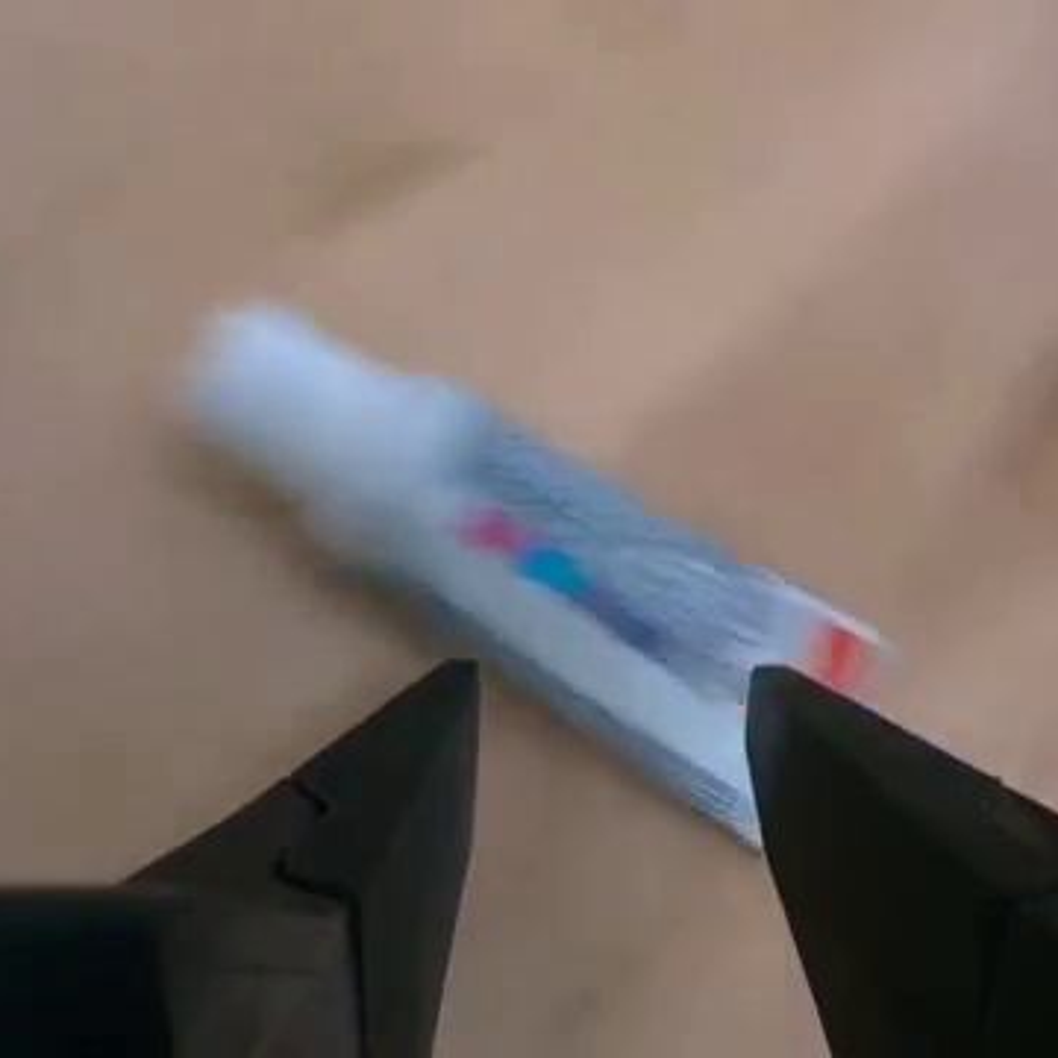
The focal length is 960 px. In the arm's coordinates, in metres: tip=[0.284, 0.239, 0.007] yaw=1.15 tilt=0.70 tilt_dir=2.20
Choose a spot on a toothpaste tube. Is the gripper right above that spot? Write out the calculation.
Toothpaste tube: at (504, 559)
Going straight down, the gripper lands at: (602, 705)
Gap right in the picture ≈ -0.016 m
Gap up in the picture ≈ 0.015 m
Picture right, in the arm's axes = (cos(yaw), sin(yaw)) = (cos(1.15), sin(1.15)) = (0.408, 0.913)
Picture up, in the arm's axes = (-sin(yaw), cos(yaw)) = (-0.913, 0.408)
Move = gap right × picture right + gap up × picture up = -0.016 × (0.408, 0.913) + 0.015 × (-0.913, 0.408) = (-0.020, -0.008) m
Target = tip + move = (0.284, 0.239) + (-0.020, -0.008) = (0.264, 0.231) m
Length of the move = √((-0.020)² + (-0.008)²) = 0.022 m
Lined up (within 0.02 m)? 0.022 ≥ 0.02, so no
